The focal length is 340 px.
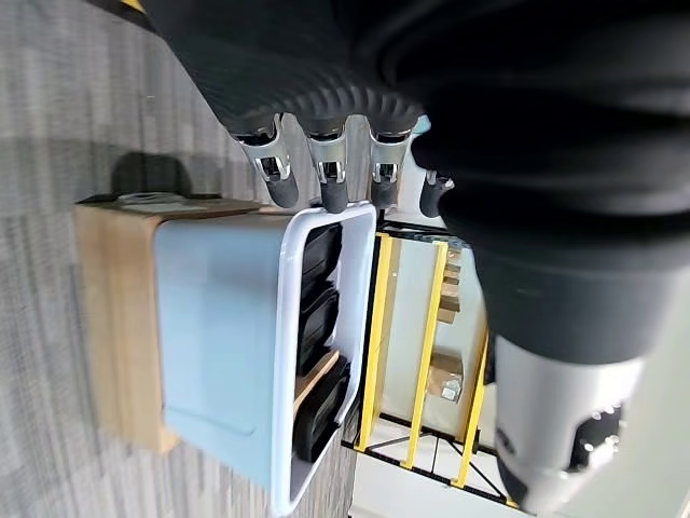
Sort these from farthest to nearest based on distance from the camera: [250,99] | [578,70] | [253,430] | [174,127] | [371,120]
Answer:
[174,127]
[253,430]
[371,120]
[250,99]
[578,70]

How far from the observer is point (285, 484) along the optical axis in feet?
1.718

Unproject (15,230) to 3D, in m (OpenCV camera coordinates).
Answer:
(-0.459, -0.066, 0.460)

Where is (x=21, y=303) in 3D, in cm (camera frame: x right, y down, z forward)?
(-47.3, 3.6, 48.3)

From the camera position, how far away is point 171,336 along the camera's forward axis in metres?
0.541

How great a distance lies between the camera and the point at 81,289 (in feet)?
1.822

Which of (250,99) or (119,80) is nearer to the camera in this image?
(250,99)

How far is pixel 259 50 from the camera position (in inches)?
2.67

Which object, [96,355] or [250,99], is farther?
[96,355]

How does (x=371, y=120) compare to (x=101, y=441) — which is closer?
(x=371, y=120)

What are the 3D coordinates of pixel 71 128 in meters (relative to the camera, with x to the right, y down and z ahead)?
(-0.412, -0.220, 0.497)

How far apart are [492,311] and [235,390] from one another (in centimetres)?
51.6

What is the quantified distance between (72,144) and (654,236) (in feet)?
2.208

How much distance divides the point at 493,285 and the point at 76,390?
2.449ft

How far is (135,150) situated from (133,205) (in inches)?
4.77

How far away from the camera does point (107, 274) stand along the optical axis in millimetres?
538

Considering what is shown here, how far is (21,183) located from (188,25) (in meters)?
0.576

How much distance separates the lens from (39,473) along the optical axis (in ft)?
1.808

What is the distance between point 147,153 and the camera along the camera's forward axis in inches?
24.11

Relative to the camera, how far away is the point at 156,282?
0.525 meters

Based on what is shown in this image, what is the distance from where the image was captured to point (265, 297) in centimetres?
44.6

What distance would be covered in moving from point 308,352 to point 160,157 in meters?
0.460

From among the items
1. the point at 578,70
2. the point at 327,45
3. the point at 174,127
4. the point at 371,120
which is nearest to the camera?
the point at 578,70
